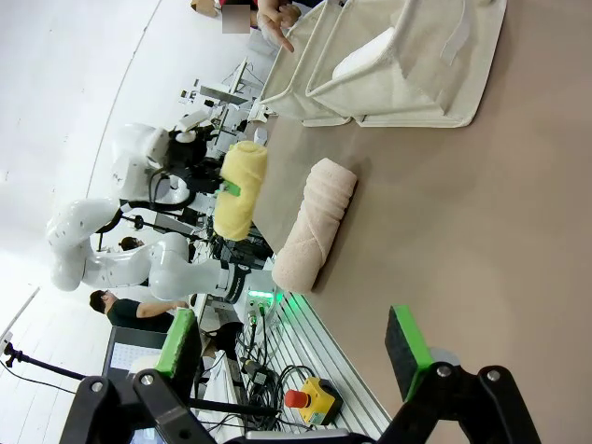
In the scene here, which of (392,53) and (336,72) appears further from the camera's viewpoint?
(336,72)

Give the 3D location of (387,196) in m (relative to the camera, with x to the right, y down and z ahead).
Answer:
(0.125, -0.036, 0.456)

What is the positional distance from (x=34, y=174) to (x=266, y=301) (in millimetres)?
5009

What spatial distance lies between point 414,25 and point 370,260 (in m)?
0.297

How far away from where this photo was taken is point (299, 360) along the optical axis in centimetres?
80.6

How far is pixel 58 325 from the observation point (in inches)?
108.99

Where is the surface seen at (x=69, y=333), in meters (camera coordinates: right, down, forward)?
(-2.279, 1.106, 2.744)

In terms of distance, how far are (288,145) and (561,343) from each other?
2.787ft

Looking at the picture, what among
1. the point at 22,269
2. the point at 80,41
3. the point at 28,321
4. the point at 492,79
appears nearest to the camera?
the point at 492,79

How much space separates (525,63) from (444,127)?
128 millimetres

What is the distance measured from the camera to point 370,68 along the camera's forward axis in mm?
328

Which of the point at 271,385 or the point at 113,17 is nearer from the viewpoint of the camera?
the point at 271,385

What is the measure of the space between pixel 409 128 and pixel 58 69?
546.1 centimetres

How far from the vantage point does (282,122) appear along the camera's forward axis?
1103mm

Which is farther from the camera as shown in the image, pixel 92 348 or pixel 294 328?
pixel 92 348

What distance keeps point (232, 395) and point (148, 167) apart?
2.519ft

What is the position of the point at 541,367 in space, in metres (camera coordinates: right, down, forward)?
(0.187, 0.110, 0.192)

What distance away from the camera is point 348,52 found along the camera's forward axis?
55.2cm

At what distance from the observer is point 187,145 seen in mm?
656

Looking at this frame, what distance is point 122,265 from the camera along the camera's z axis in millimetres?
941

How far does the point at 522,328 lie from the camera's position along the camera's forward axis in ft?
0.726

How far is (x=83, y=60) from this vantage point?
392.7cm

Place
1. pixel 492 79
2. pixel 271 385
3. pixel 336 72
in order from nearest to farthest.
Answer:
pixel 492 79
pixel 336 72
pixel 271 385
